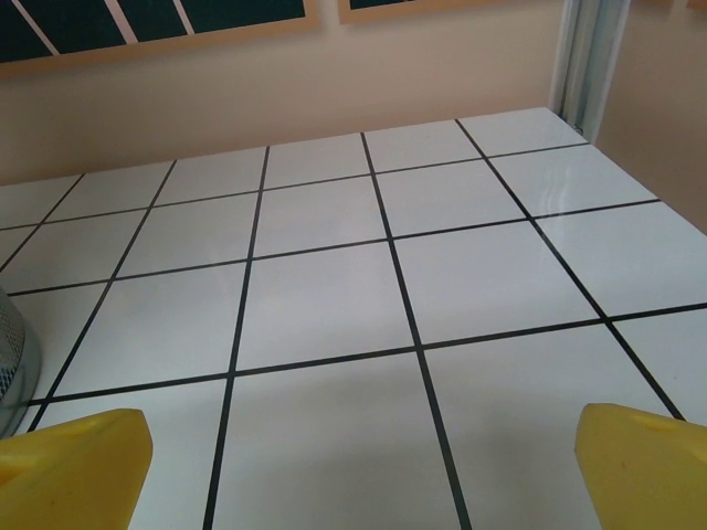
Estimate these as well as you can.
Q: How far from the camera would you say the surface at (573,208) is in millimeters? Leave out the unit.
A: 311
Q: How far from the camera would you say the surface at (555,145) is in millimeters? Leave out the unit.
A: 390
Q: How far from the camera would you say the surface at (83,200) is in millimeters? Leave out the unit.
A: 410
Q: How far from the camera would you say the surface at (217,38) is in millimeters? Leave out the unit.
A: 407
Q: How far from the camera would you say the surface at (683,289) is in millimeters? Leave out the unit.
A: 239
Q: How far from the camera would you say the surface at (422,231) is in millimeters? Leave out the unit.
A: 311
